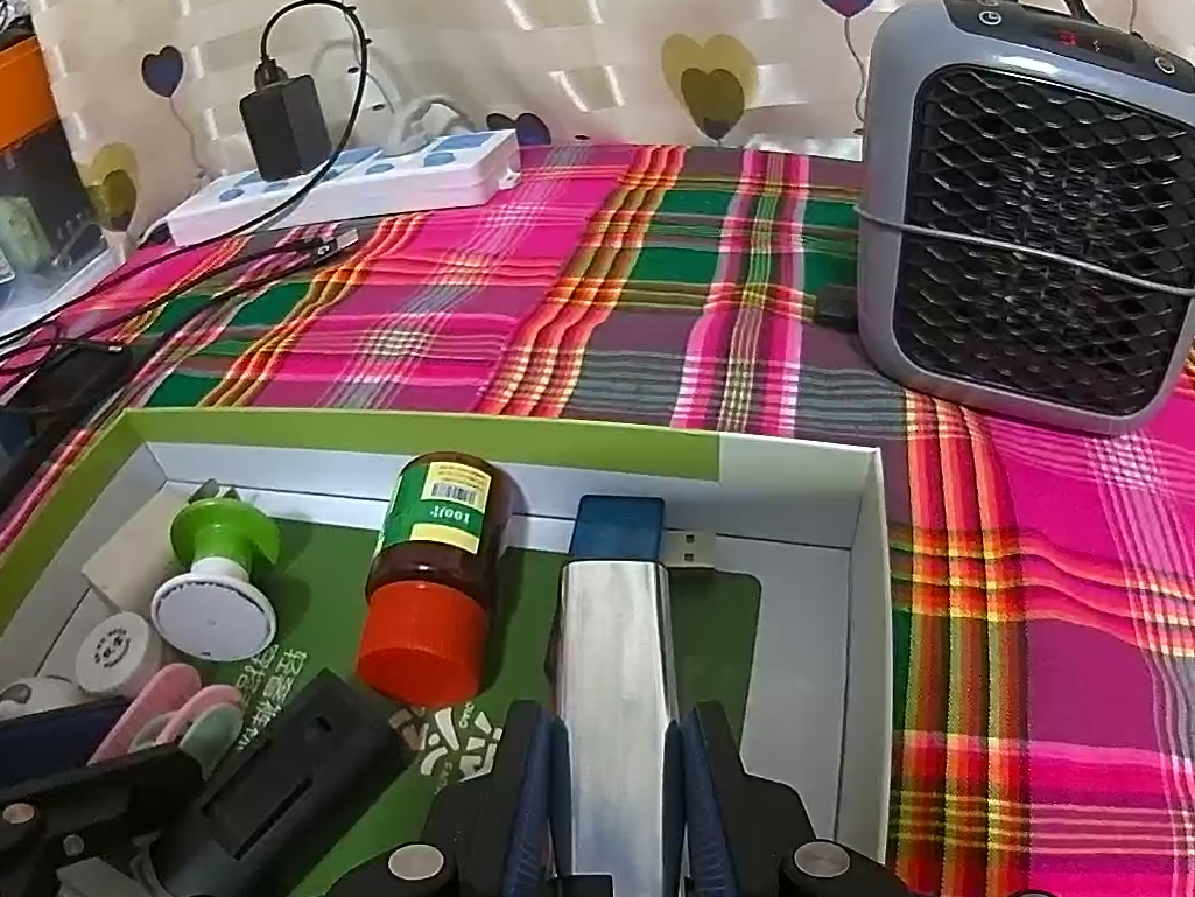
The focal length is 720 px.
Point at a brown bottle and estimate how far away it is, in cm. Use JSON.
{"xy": [440, 579], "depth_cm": 15.0}
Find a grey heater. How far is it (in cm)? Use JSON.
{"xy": [1040, 217], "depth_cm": 15.7}
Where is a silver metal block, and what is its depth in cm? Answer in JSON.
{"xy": [620, 719], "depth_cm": 11.9}
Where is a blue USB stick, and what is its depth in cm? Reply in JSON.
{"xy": [620, 526], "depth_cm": 17.1}
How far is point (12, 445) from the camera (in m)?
0.26
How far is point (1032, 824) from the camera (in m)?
0.13
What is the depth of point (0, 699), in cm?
14.2
